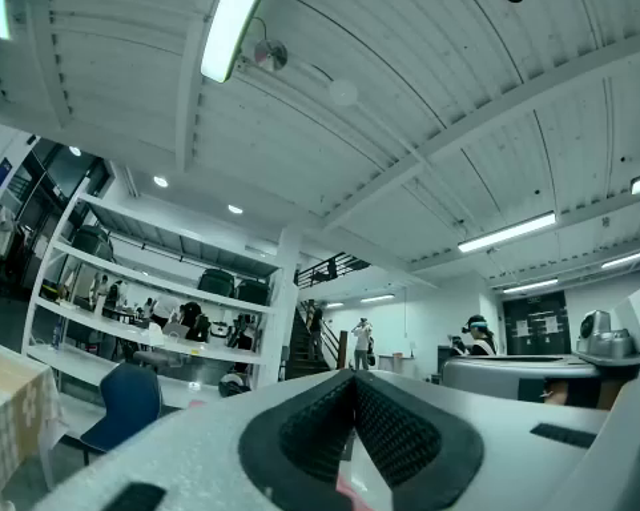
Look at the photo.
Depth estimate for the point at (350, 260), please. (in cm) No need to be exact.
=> 586cm
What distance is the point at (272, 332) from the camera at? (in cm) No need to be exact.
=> 181cm
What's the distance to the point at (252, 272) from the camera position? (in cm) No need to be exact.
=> 211cm
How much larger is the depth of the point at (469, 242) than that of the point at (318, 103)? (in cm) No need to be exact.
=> 62cm
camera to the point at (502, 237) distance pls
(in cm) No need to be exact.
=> 172cm
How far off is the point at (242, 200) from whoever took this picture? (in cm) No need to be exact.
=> 234cm
